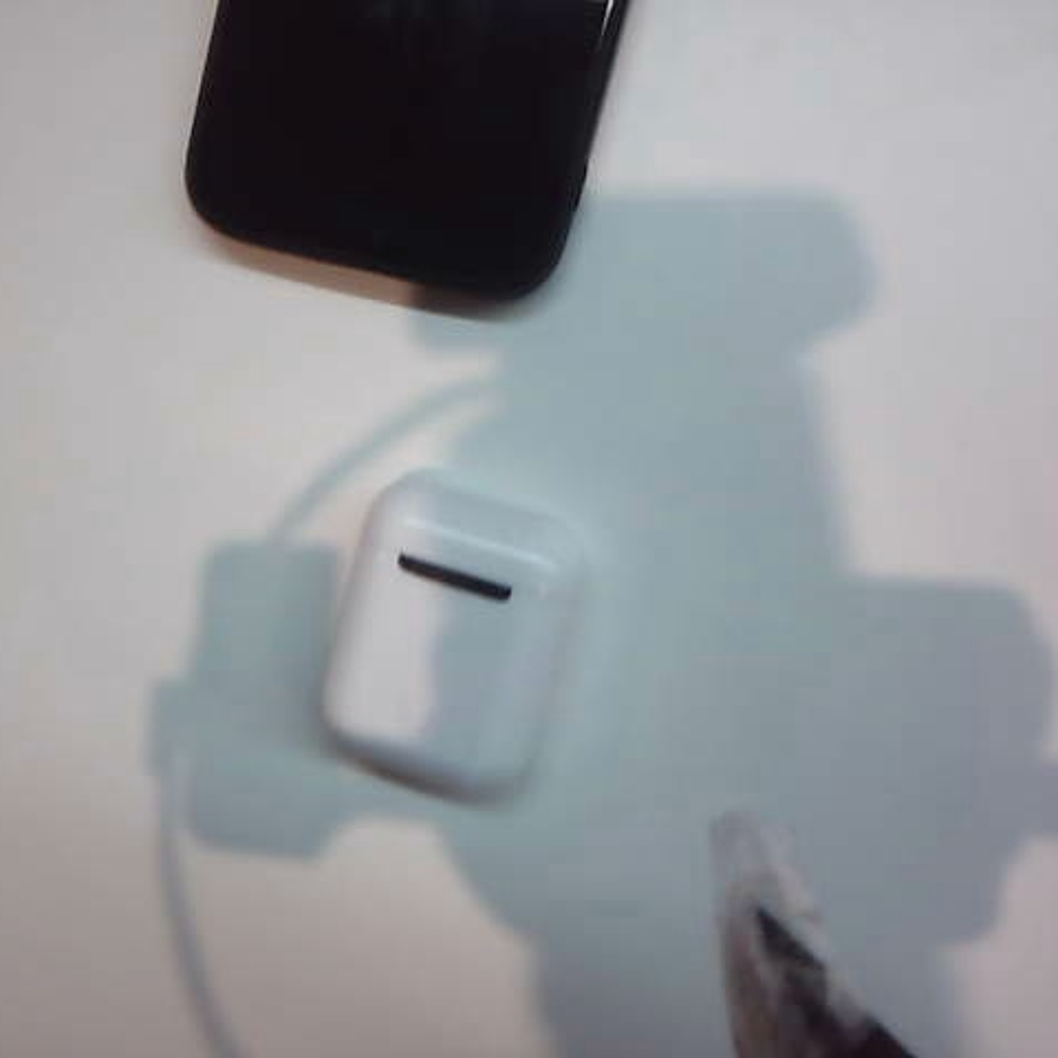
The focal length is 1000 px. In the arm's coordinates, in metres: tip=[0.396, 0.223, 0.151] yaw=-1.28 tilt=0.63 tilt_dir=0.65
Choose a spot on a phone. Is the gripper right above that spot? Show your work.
Phone: pixel (400, 137)
Going straight down, the gripper lands at: (501, 748)
Offset right in the image: about -0.023 m
Offset up in the image: about 0.116 m
Image right, in the arm's axes = (cos(yaw), sin(yaw)) = (cos(-1.28), sin(-1.28)) = (0.287, -0.958)
Image up, in the arm's axes = (-sin(yaw), cos(yaw)) = (0.958, 0.287)
Move = offset right * image right + offset up * image up = -0.023 * (0.287, -0.958) + 0.116 * (0.958, 0.287) = (0.105, 0.055) m
Target = tip + move = (0.396, 0.223) + (0.105, 0.055) = (0.501, 0.278) m
Distance to move = sqrt(0.105^2 + 0.055^2) = 0.119 m
Lined up (within 0.02 m)? 0.119 >= 0.02, so no
